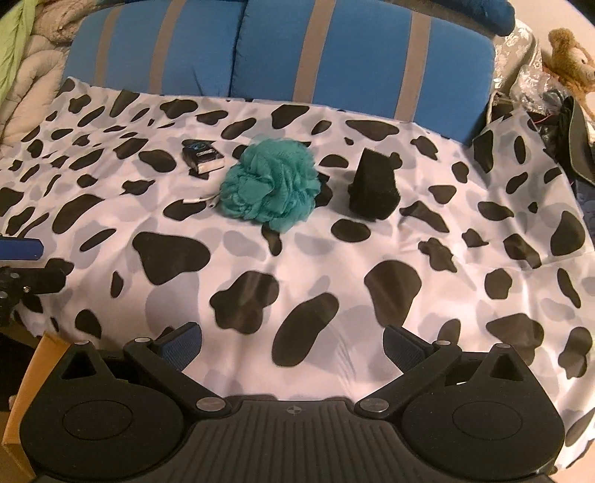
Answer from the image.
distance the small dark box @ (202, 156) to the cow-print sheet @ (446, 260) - 40.1 centimetres
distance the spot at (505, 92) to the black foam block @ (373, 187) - 54.8 centimetres
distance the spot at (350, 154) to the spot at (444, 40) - 36.0 centimetres
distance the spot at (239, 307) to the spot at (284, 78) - 51.1 centimetres
